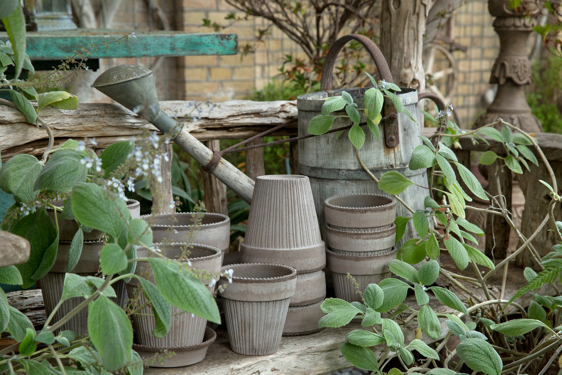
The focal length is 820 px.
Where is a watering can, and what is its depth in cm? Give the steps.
Location: (149, 109)
Edges: (107, 70), (251, 195)
Apparent span = sqrt((251 - 107)^2 + (195 - 70)^2) = 191 px
Actual span: about 32.4 cm
Distance = focal length * actual span / apparent span = 820 * 32.4 / 191 = 139.1 cm
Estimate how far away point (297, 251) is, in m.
1.34
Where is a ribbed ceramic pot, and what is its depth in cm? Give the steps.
Location: (179, 318)
Edges: (155, 349), (191, 244)
Apparent span = sqrt((191 - 155)^2 + (349 - 244)^2) = 111 px
Actual span: about 16.8 cm
Distance = focal length * actual span / apparent span = 820 * 16.8 / 111 = 124.1 cm
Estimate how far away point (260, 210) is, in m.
1.37
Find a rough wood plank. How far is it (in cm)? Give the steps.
Location: (214, 187)
Edges: (210, 140), (216, 212)
Apparent span = sqrt((216 - 210)^2 + (212 - 140)^2) = 72 px
Actual span: about 15.3 cm
Distance = focal length * actual span / apparent span = 820 * 15.3 / 72 = 174.2 cm
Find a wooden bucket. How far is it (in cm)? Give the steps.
Location: (340, 151)
Edges: (327, 57), (399, 244)
Apparent span = sqrt((399 - 327)^2 + (244 - 57)^2) = 200 px
Actual span: about 37.0 cm
Distance = focal length * actual span / apparent span = 820 * 37.0 / 200 = 151.7 cm
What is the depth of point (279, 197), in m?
1.36
